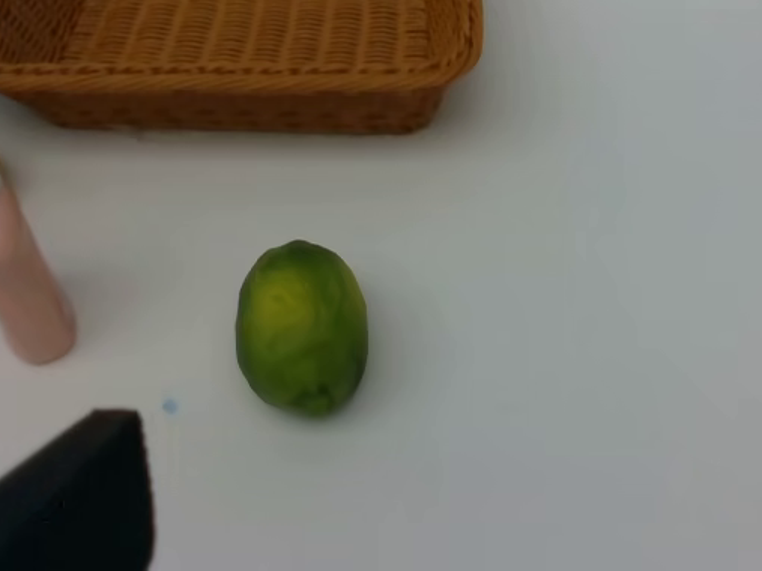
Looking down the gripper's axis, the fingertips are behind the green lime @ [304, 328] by 24 centimetres.
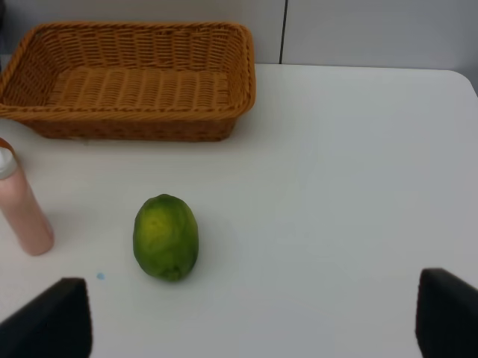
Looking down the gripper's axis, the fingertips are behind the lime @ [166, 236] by 24 centimetres.
